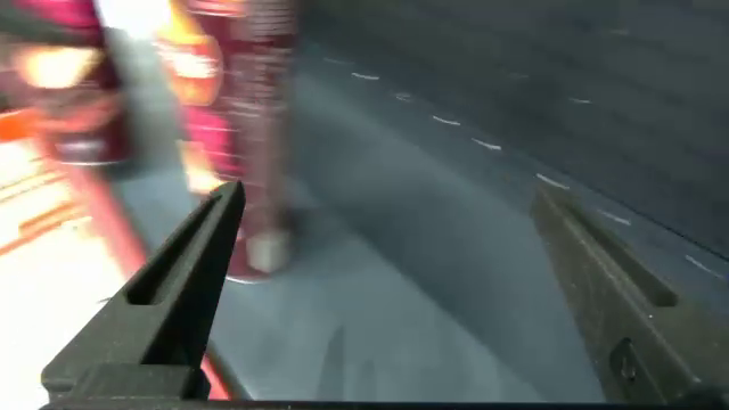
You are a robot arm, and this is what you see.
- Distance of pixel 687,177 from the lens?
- Around 28.5 centimetres.
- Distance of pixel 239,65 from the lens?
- Around 18.0 centimetres.
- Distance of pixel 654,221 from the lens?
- Around 31.4 centimetres.
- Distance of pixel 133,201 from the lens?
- Around 33.6 centimetres.
